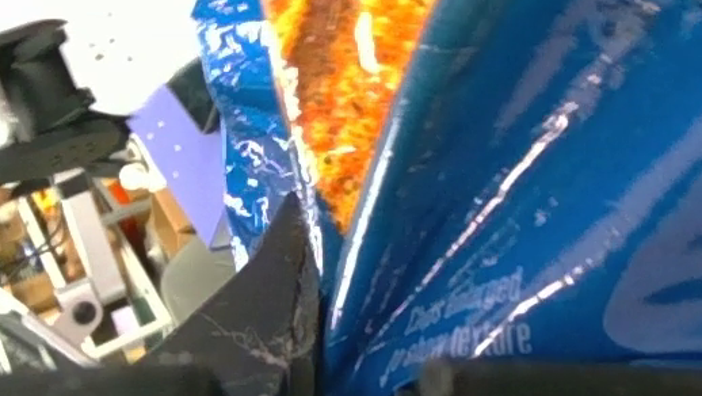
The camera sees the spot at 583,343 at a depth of 86 mm.
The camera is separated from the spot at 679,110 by 86 mm.
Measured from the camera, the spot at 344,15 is 90 mm away.
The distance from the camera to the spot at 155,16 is 574 mm.
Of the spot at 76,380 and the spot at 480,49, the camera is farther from the spot at 480,49.
